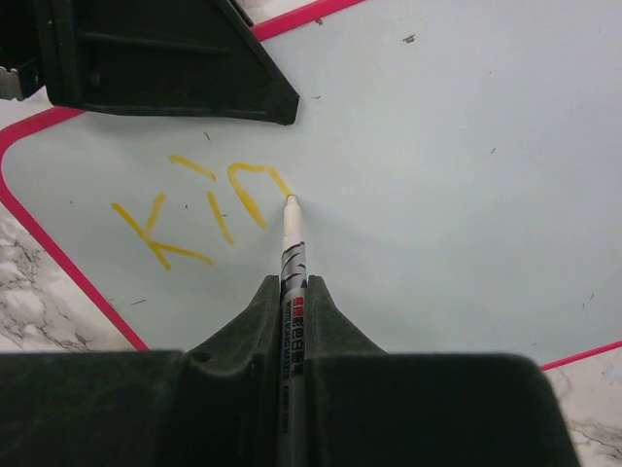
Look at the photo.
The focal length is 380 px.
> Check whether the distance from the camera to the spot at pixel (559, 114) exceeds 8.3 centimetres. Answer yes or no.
Yes.
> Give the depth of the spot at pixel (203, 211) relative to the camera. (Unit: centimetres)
17.9 centimetres.
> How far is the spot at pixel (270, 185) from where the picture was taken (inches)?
7.0 inches.
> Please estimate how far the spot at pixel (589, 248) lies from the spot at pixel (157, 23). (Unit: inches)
9.9 inches.
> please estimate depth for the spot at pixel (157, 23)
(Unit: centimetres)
12.3 centimetres.
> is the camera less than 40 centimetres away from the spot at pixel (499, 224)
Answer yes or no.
Yes.
